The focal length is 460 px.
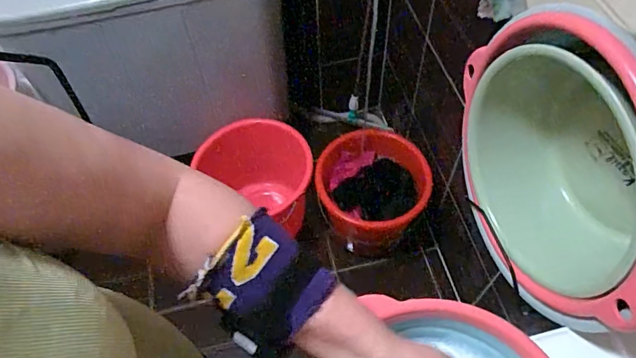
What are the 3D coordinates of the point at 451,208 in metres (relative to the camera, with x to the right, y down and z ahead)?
(0.399, 0.087, 1.393)

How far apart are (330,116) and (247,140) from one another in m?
0.526

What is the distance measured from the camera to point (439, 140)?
158.4cm

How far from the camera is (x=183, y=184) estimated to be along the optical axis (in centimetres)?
38.2

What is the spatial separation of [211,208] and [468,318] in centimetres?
29.9

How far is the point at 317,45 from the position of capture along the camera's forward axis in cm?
157.8

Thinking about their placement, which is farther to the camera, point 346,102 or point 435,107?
point 346,102

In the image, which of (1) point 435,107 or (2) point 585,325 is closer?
(2) point 585,325

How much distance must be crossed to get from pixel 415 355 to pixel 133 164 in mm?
271

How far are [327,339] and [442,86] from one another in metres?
1.209

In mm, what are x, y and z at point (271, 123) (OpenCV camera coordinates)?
(-149, -178, 1487)

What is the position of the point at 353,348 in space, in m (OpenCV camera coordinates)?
(0.029, 0.139, 0.381)

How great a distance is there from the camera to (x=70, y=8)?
1.167 meters

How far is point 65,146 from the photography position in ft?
1.014

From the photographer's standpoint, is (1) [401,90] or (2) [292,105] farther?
(2) [292,105]

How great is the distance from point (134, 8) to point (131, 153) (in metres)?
0.963

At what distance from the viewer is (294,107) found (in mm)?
1836

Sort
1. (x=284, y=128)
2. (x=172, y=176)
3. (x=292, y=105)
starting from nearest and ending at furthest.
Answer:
(x=172, y=176), (x=284, y=128), (x=292, y=105)

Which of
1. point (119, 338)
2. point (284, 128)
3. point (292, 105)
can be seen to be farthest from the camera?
point (292, 105)

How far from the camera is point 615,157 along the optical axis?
618 mm

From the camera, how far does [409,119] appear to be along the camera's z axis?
157.0cm

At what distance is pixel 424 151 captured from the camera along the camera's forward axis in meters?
1.612

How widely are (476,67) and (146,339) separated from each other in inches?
22.03
